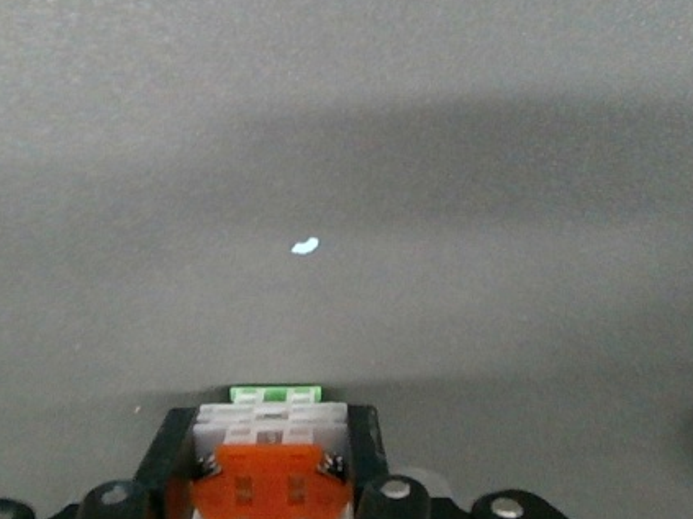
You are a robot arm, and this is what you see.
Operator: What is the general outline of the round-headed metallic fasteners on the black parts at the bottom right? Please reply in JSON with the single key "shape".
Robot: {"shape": "round"}
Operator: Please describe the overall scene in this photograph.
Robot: The photograph shows a mostly empty grey surface with soft shadows across it. A small, pale fragment lies near the middle, and a mechanical gripper with orange, white, green and black parts is visible at the bottom edge.
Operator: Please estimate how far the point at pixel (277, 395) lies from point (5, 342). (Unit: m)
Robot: About 0.076 meters apart.
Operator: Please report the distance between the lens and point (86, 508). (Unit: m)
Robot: It's roughly 0.115 meters from the lens.
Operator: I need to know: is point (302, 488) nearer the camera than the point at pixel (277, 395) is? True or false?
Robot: True
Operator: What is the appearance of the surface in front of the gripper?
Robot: A plain grey surface
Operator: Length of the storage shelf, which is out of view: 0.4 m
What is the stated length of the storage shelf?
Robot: The stated length of the storage shelf is 0.4 m.
